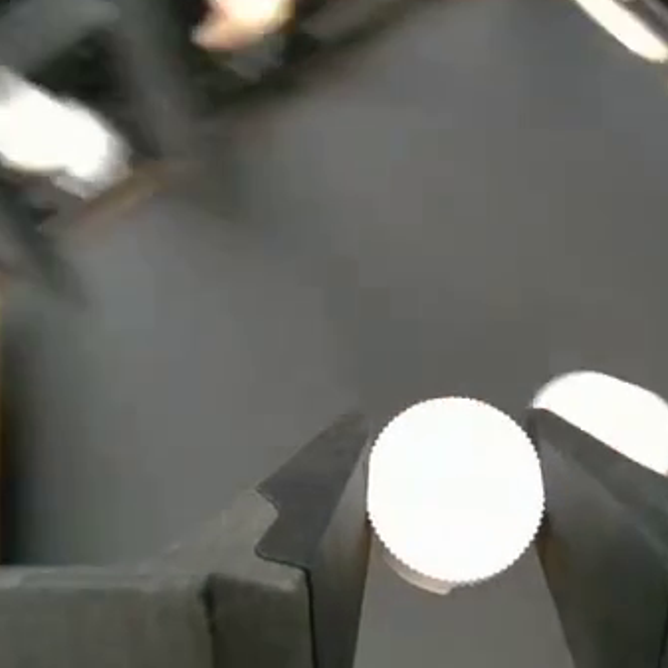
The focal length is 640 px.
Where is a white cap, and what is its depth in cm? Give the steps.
Location: (454, 464)
Edge pixels: (455, 397), (455, 585)
Apparent span = 585 - 397 = 188 px
Physical span ~ 2.6 cm
Distance from the camera = focal length * physical span / apparent span = 640 * 2.6 / 188 = 8.9 cm
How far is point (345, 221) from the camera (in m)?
0.433
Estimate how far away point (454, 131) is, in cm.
43.3
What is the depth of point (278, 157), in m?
0.485
